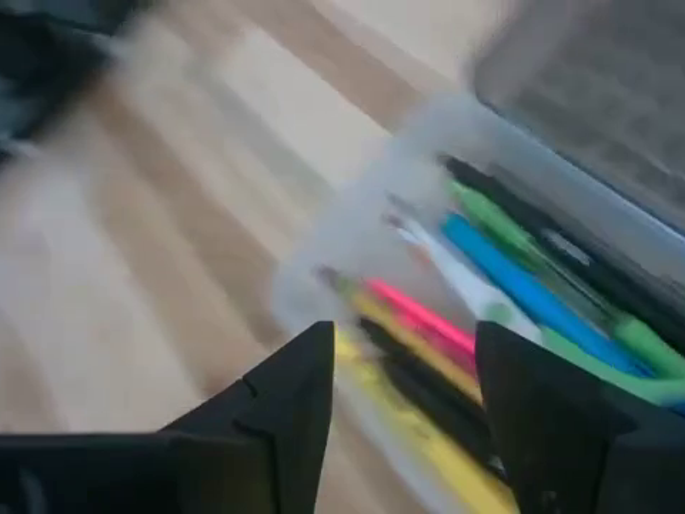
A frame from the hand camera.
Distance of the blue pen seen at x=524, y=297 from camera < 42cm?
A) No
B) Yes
B) Yes
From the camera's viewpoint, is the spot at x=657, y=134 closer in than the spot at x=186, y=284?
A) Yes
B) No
A) Yes
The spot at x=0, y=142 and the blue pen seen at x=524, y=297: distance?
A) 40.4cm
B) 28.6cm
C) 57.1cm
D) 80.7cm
A) 40.4cm
